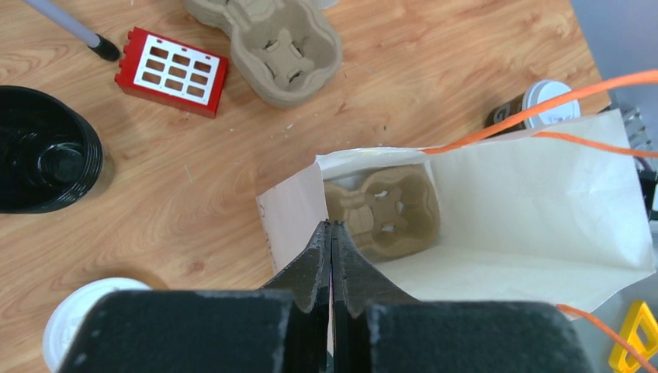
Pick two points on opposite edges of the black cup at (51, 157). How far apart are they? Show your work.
Physical span ~ 8.3 cm
Edge pixels: (51, 96), (51, 210)
Span in pixels = 210 - 96 = 114 px
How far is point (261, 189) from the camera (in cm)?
40.4
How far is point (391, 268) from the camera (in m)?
0.369
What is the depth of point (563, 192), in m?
0.255
